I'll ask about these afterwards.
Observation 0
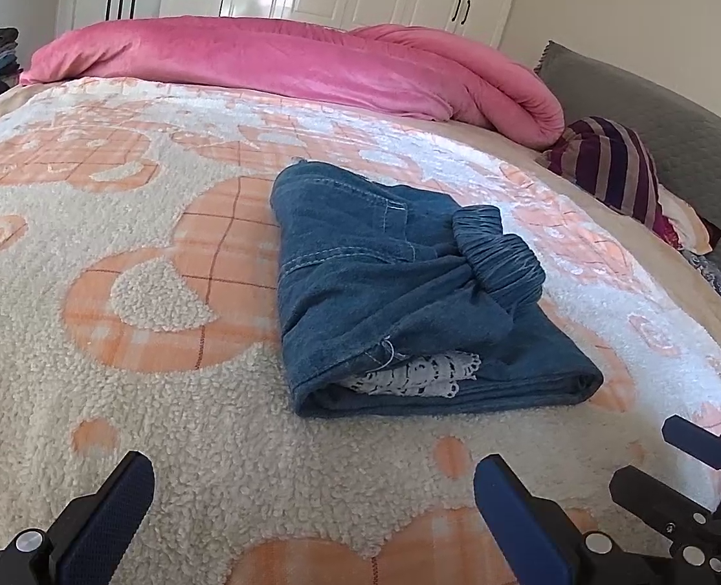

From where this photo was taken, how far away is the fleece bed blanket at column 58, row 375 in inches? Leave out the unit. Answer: 5.0
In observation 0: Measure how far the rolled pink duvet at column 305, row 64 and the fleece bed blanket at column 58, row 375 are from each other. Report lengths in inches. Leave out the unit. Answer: 32.8
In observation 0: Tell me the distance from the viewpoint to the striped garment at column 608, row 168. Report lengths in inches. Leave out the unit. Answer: 38.2
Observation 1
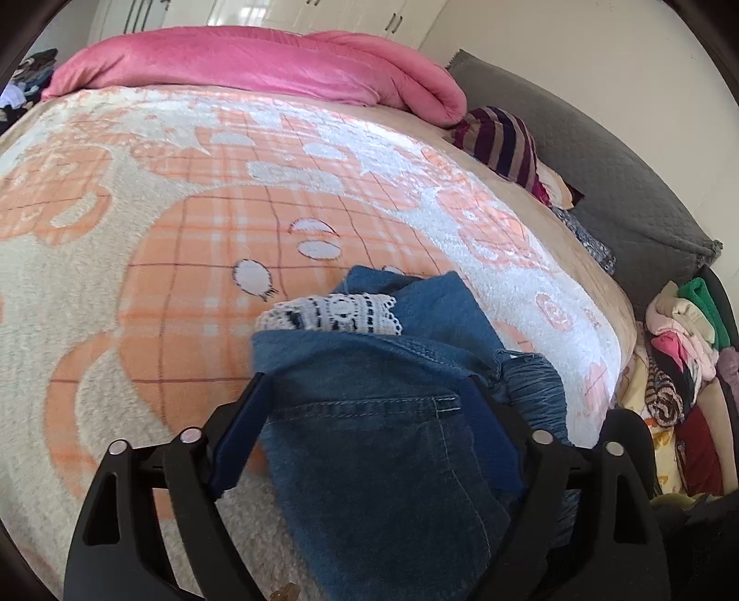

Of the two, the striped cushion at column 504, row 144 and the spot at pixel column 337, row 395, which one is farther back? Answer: striped cushion at column 504, row 144
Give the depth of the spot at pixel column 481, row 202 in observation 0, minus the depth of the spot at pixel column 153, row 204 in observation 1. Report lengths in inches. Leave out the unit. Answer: 11.8
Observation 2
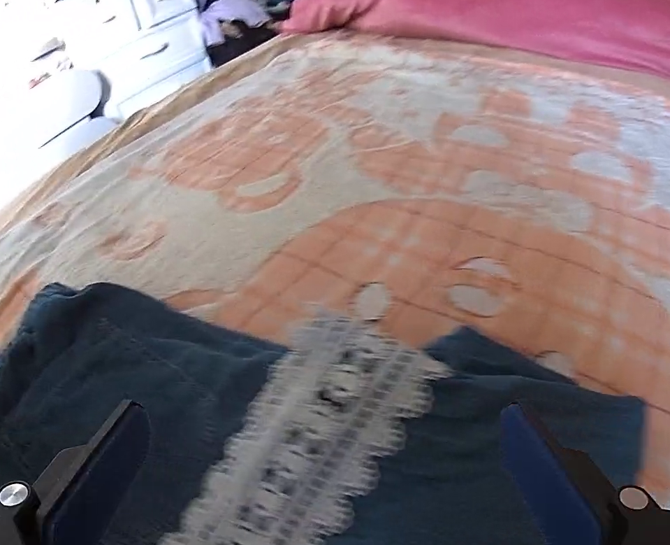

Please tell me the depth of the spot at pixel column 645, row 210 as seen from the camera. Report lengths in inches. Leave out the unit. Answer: 10.9
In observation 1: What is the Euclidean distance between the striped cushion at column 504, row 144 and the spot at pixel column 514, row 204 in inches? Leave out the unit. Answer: 17.7
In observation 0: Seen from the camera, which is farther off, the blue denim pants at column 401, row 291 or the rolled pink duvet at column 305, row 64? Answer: rolled pink duvet
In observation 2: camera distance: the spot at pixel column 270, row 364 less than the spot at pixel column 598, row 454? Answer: No.
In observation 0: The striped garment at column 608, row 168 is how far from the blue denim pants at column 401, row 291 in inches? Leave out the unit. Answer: 45.4
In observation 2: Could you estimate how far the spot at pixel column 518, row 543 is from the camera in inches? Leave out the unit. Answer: 5.1
